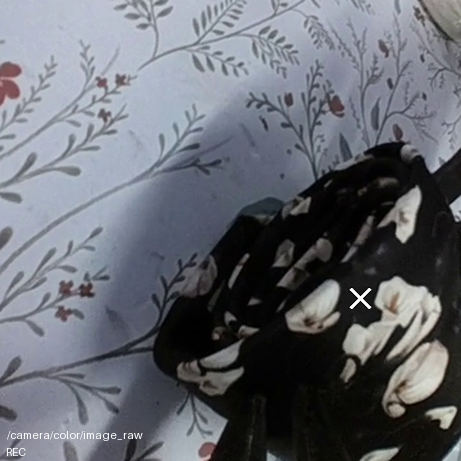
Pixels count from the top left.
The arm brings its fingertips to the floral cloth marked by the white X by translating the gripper 1.6 cm to the right, 2.9 cm up and 0.7 cm forward.
